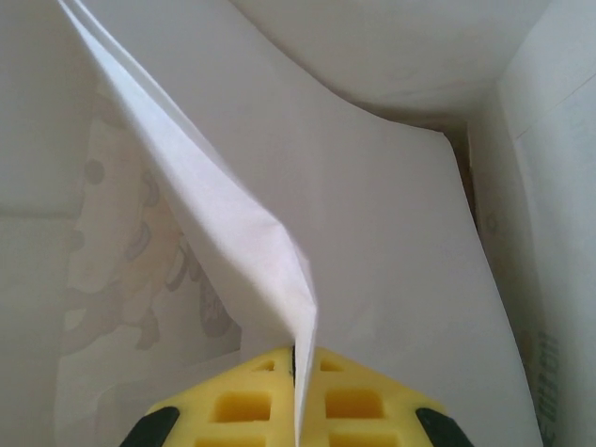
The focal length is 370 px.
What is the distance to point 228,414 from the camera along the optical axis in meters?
0.07

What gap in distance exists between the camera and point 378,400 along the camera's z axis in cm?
6.8

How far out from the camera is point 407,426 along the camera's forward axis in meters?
0.06

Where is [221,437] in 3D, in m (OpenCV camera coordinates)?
(-0.012, 0.034, 0.057)

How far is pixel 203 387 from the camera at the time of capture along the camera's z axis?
71 millimetres

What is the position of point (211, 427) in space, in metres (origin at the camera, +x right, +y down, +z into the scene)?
(-0.014, 0.032, 0.058)

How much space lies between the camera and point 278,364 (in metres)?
0.08

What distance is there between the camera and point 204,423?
5.9 cm

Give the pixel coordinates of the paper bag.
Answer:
(391,243)

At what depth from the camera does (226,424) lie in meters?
0.06

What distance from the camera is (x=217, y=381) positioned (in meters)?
0.07
